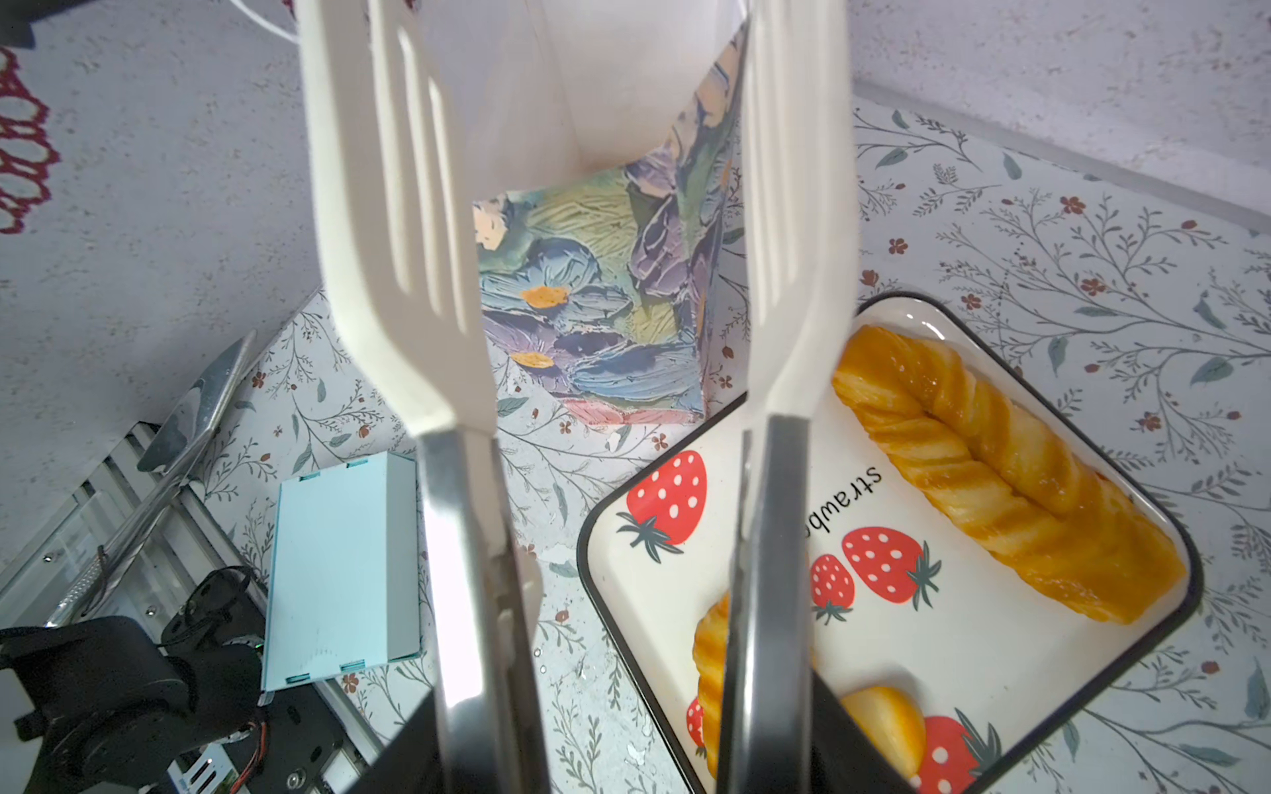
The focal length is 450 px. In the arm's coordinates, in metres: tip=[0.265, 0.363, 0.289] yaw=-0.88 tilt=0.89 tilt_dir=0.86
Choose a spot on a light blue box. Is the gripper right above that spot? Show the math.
Light blue box: pixel (341, 565)
Where the gripper would land: (700, 602)
Gap right in the image ≈ -0.277 m
Gap up in the image ≈ 0.028 m
Image right, in the arm's axes = (cos(yaw), sin(yaw)) = (cos(-0.88), sin(-0.88)) = (0.637, -0.771)
Image up, in the arm's axes = (-sin(yaw), cos(yaw)) = (0.771, 0.637)
Move = gap right × image right + gap up × image up = -0.277 × (0.637, -0.771) + 0.028 × (0.771, 0.637) = (-0.155, 0.231) m
Target = tip + move = (0.265, 0.363) + (-0.155, 0.231) = (0.110, 0.594) m
Distance to move = √((-0.155)² + 0.231²) = 0.278 m
Lined up (within 0.02 m)? 0.278 ≥ 0.02, so no
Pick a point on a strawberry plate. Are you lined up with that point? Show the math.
Strawberry plate: pixel (964, 653)
Where the gripper would land: (700, 602)
Gap right in the image ≈ 0.173 m
Gap up in the image ≈ -0.030 m
Image right, in the arm's axes = (cos(yaw), sin(yaw)) = (cos(-0.88), sin(-0.88)) = (0.637, -0.771)
Image up, in the arm's axes = (-sin(yaw), cos(yaw)) = (0.771, 0.637)
Move = gap right × image right + gap up × image up = 0.173 × (0.637, -0.771) + (-0.030) × (0.771, 0.637) = (0.087, -0.152) m
Target = tip + move = (0.265, 0.363) + (0.087, -0.152) = (0.352, 0.211) m
Distance to move = √(0.087² + (-0.152)²) = 0.175 m
Lined up (within 0.02 m)? 0.175 ≥ 0.02, so no
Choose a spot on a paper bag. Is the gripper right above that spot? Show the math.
Paper bag: pixel (584, 309)
Where the gripper would land: (700, 602)
Gap right in the image ≈ -0.034 m
Gap up in the image ≈ 0.123 m
Image right, in the arm's axes = (cos(yaw), sin(yaw)) = (cos(-0.88), sin(-0.88)) = (0.637, -0.771)
Image up, in the arm's axes = (-sin(yaw), cos(yaw)) = (0.771, 0.637)
Move = gap right × image right + gap up × image up = -0.034 × (0.637, -0.771) + 0.123 × (0.771, 0.637) = (0.073, 0.105) m
Target = tip + move = (0.265, 0.363) + (0.073, 0.105) = (0.338, 0.468) m
Distance to move = √(0.073² + 0.105²) = 0.128 m
Lined up (within 0.02 m)? 0.128 ≥ 0.02, so no
